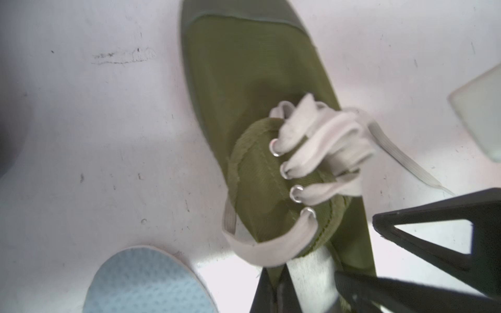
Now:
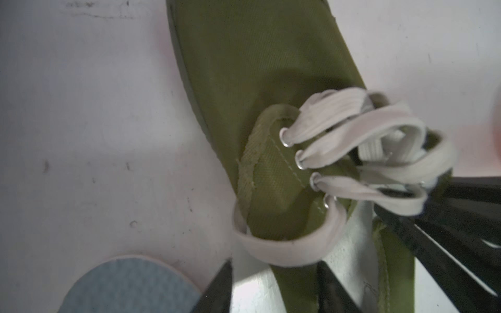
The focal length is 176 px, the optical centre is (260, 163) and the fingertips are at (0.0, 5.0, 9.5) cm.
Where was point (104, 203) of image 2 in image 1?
[122, 205]
